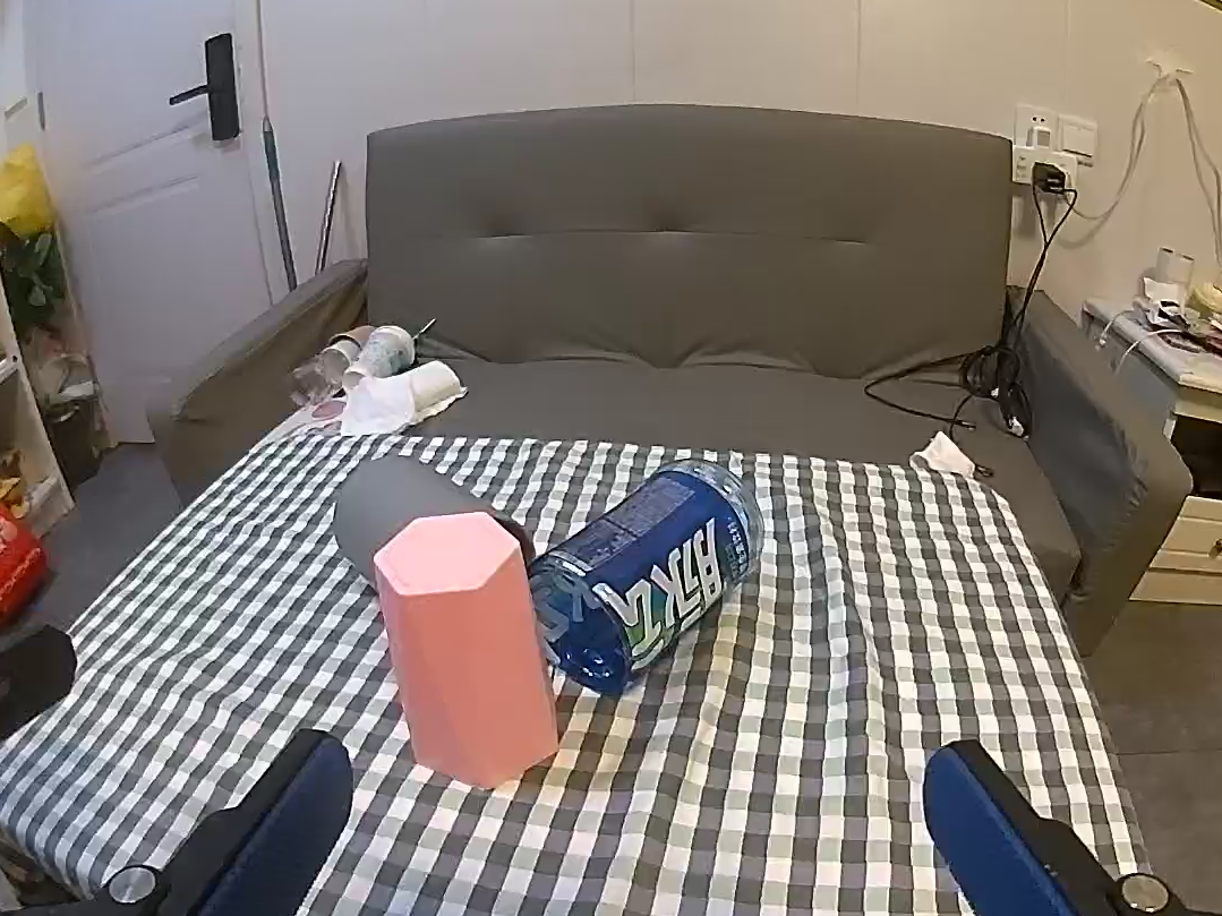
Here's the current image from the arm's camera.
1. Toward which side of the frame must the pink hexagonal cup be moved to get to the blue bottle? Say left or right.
Right
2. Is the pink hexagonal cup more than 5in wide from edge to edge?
No
